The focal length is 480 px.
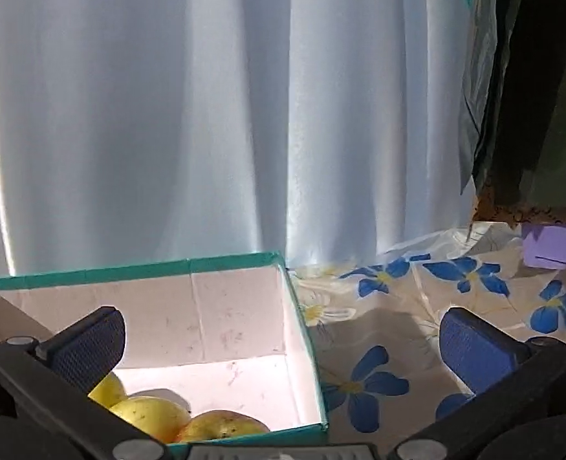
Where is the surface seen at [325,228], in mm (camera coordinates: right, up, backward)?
(51, 1, -586)

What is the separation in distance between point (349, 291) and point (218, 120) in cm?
23.9

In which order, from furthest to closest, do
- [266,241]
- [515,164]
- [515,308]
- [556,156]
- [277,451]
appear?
[266,241] → [515,308] → [515,164] → [556,156] → [277,451]

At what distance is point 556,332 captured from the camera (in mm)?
406

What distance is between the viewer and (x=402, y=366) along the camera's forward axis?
0.407 m

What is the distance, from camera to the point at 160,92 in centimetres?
49.3

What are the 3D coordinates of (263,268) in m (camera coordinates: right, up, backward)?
(-0.016, -0.032, -0.404)

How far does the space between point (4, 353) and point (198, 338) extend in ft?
1.157

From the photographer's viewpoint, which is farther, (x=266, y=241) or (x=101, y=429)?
(x=266, y=241)

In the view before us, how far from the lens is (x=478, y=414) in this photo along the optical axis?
66 millimetres

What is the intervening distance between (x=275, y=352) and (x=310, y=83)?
11.28 inches

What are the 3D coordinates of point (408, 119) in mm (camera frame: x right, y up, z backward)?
(148, 129, -543)

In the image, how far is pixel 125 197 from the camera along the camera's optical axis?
1.725 feet

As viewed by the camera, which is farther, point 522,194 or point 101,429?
point 522,194

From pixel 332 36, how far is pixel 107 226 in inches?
13.07

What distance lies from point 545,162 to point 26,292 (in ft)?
1.517

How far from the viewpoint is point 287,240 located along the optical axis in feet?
1.959

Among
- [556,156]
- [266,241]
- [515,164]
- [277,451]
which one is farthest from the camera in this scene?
[266,241]

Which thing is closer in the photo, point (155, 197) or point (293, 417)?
point (293, 417)

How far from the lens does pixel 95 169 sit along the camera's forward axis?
50.1cm

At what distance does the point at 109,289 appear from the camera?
1.306 ft

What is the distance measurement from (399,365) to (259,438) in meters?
0.230

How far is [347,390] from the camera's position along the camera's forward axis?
0.386 meters
